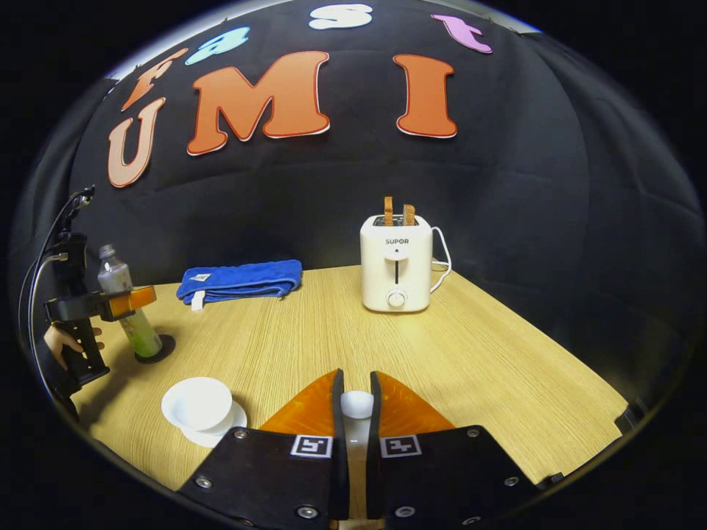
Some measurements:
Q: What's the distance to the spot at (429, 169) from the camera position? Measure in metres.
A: 0.571
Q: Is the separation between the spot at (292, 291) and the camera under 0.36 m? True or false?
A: False
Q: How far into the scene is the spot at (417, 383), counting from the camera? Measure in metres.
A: 0.256
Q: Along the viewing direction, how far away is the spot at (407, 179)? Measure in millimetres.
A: 586
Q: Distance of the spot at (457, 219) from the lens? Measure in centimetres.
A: 64.7
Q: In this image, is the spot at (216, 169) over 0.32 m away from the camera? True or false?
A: True
